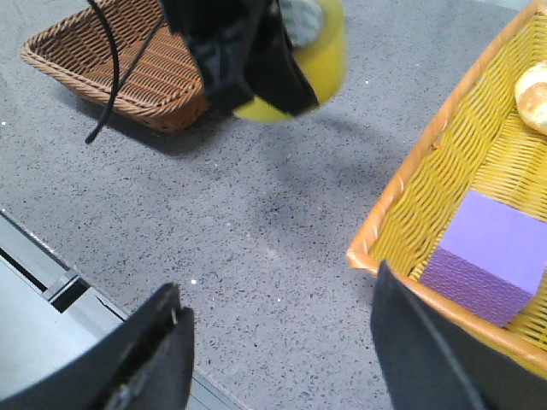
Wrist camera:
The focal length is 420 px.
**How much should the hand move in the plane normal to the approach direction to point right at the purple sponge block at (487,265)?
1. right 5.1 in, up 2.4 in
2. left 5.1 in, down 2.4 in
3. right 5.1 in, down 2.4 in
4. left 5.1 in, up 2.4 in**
3

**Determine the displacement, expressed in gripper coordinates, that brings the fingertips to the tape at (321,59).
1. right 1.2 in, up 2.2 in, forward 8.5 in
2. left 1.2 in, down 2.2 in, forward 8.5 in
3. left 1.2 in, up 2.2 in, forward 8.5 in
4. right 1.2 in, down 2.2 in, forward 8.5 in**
1

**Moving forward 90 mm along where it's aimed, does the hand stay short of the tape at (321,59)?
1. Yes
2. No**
1

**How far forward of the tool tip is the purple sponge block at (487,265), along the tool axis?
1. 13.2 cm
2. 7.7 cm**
1

